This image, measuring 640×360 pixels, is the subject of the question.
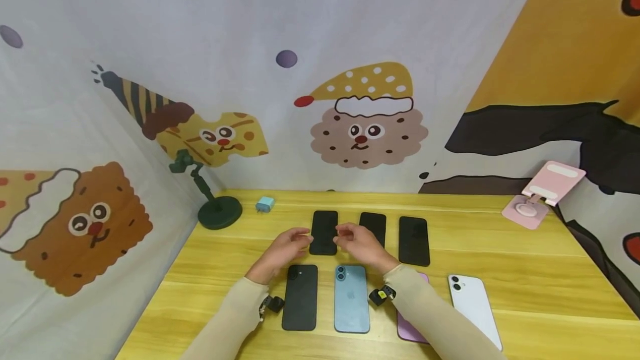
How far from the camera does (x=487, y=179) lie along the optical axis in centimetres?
68.3

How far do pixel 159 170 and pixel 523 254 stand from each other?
889 millimetres

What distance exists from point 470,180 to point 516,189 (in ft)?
0.471

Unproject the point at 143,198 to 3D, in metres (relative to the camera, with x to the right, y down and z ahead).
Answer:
(-0.376, 0.044, 0.500)

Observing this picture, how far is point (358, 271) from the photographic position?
1.818ft

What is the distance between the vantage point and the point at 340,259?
22.98 inches

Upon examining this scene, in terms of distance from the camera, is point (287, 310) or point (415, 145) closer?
point (287, 310)

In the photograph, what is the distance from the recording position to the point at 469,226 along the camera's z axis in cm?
63.1

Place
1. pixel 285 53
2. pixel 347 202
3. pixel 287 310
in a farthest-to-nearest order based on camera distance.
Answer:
pixel 347 202 → pixel 287 310 → pixel 285 53

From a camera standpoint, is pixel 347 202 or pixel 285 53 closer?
pixel 285 53

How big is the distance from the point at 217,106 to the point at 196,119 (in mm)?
66

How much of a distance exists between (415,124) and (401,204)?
0.933 feet

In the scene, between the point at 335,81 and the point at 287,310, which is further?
the point at 287,310

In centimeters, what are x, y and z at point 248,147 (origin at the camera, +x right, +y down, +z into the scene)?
(-18.6, -9.4, 61.5)

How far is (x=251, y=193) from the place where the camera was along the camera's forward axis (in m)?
0.788

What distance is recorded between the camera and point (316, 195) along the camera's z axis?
0.755 metres

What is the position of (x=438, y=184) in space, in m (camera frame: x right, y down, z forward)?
(0.358, 0.016, 0.712)

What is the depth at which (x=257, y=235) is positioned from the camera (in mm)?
659

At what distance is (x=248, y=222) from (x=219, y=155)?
8.92 inches

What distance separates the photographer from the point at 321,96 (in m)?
0.472

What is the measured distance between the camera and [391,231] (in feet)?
2.094

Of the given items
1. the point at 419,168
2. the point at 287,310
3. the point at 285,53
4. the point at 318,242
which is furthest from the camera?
the point at 318,242

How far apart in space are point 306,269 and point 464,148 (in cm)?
50.6
